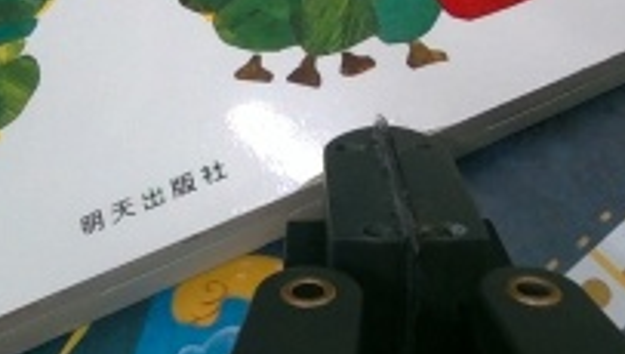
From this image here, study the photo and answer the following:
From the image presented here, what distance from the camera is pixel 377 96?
98 mm

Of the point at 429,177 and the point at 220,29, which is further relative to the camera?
the point at 220,29

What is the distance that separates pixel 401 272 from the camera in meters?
0.071

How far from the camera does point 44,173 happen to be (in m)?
0.103

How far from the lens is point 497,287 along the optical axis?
0.223 ft

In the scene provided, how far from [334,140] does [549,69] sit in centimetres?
3.3

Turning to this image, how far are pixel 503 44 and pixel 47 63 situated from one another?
0.080 m

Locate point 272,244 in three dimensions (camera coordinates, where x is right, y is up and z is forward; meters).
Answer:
(-0.006, -0.010, 0.101)

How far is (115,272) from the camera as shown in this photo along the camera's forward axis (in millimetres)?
94

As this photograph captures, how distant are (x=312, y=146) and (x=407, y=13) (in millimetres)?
28

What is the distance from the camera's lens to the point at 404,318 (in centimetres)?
7.3

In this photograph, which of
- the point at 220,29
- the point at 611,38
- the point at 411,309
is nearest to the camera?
the point at 411,309

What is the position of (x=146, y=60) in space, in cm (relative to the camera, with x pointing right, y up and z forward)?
(-2.8, 2.0, 11.4)

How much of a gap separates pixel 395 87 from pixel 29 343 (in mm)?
65

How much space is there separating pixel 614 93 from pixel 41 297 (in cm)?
9.3

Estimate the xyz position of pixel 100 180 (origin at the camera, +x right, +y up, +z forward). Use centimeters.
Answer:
(-3.2, 0.0, 10.1)

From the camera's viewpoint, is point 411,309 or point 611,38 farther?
point 611,38

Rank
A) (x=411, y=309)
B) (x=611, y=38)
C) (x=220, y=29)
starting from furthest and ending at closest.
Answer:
(x=220, y=29), (x=611, y=38), (x=411, y=309)

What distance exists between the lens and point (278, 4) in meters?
0.115

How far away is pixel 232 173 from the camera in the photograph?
96 millimetres

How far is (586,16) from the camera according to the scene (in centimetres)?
9.7
